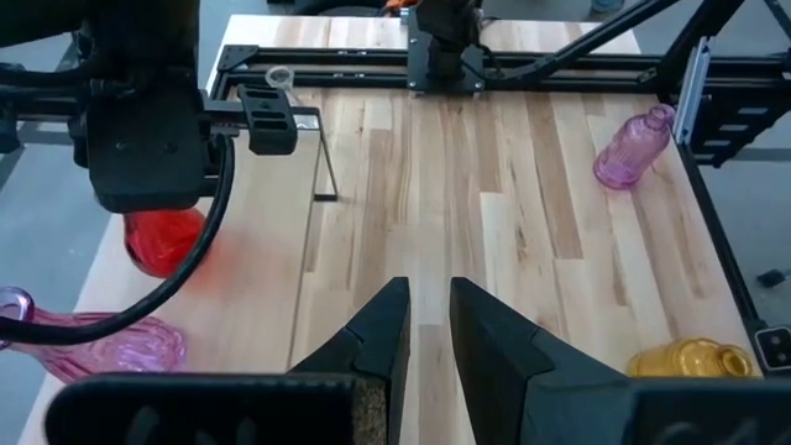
jaw tips to the red vase at column 163, row 230 forward along the gripper's pointing direction - 206 mm.
measured fingertip distance to the yellow vase at column 698, row 357 - 398 mm.
the red vase at column 163, row 230 sideways distance from gripper - Left 202 mm.
